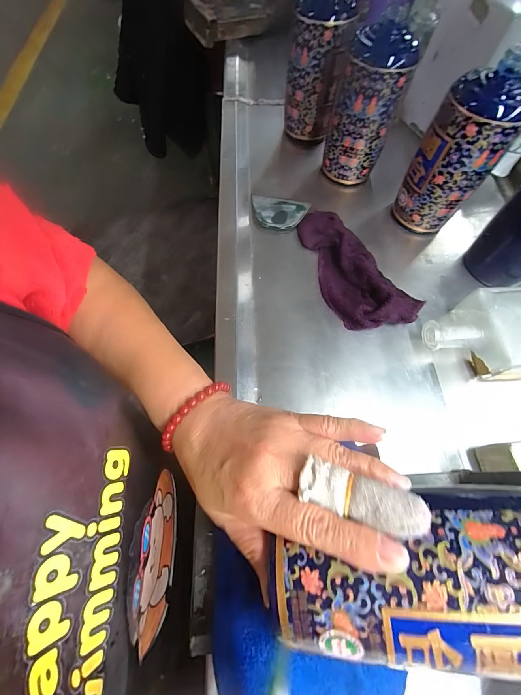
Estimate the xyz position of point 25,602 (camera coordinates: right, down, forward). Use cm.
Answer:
(-10.9, 11.6, 15.6)

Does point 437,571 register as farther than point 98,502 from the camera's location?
No

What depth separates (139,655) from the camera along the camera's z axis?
24.2cm

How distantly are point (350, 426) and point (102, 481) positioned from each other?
0.522 feet

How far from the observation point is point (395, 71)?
12.65 inches

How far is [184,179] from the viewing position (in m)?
1.248

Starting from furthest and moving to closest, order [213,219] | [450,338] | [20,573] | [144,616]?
[213,219]
[450,338]
[144,616]
[20,573]

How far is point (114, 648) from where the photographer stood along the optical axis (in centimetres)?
19.7

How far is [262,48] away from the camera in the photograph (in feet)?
1.954

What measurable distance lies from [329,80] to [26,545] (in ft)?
1.841

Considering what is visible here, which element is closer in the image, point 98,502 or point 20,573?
point 20,573

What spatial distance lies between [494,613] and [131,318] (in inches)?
11.57

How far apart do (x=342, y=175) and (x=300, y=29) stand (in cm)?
18.1

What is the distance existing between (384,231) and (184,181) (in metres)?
1.097

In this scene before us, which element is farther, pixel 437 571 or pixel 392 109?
pixel 392 109

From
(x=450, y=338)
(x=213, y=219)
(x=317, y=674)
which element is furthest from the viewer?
(x=213, y=219)

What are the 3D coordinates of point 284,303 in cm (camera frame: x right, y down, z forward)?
(2.8, -5.5, 36.9)

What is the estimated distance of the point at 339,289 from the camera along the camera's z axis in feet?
1.230

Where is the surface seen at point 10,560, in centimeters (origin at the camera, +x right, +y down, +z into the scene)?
(-11.4, 9.6, 15.2)

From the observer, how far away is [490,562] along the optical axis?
165 mm

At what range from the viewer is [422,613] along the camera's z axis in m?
0.165

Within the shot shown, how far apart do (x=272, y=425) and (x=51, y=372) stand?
0.456ft

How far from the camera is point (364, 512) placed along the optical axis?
17.8 cm
